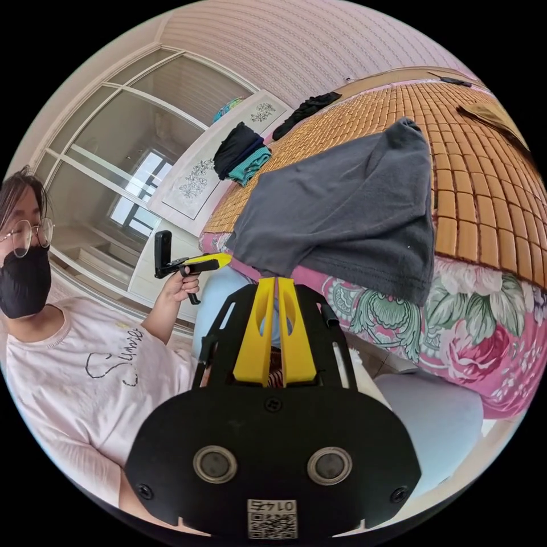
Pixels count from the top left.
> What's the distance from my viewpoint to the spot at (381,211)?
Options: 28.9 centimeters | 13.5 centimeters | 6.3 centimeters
13.5 centimeters
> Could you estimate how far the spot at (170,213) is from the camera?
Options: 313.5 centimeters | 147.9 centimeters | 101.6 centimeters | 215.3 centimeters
101.6 centimeters
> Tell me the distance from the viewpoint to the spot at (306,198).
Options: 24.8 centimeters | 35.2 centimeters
24.8 centimeters
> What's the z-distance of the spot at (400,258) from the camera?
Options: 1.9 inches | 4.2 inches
4.2 inches
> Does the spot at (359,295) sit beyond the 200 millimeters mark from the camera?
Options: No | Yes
No
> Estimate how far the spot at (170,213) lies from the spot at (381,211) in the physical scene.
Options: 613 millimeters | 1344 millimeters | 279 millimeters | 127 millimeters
1344 millimeters
